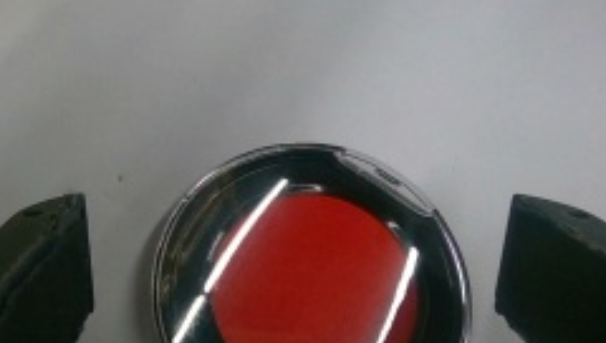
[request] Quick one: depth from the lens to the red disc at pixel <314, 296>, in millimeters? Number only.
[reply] 107
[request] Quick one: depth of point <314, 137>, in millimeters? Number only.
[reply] 135
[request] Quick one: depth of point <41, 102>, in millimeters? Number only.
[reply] 129
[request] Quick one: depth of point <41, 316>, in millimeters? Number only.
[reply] 70
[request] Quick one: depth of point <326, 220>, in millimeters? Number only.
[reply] 115
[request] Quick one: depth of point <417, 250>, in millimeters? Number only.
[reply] 114
